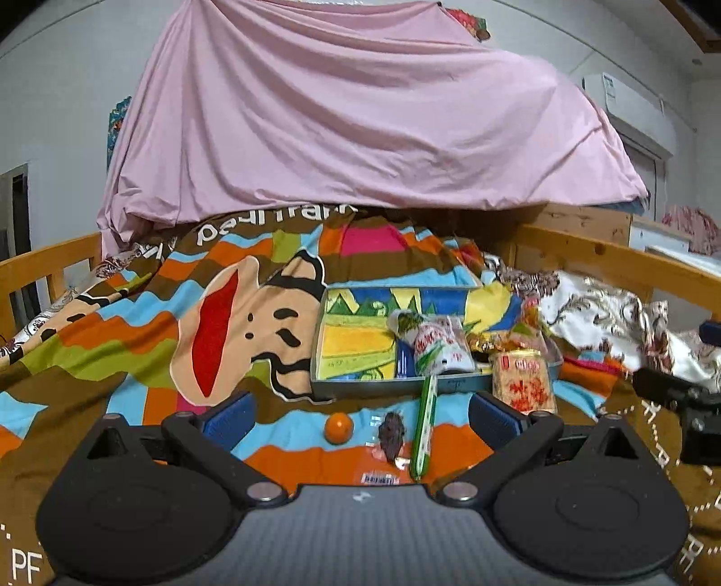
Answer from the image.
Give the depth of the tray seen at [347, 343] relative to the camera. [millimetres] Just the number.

522

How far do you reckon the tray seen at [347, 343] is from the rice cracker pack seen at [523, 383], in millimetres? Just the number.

272

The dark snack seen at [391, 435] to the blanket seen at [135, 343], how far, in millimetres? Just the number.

344

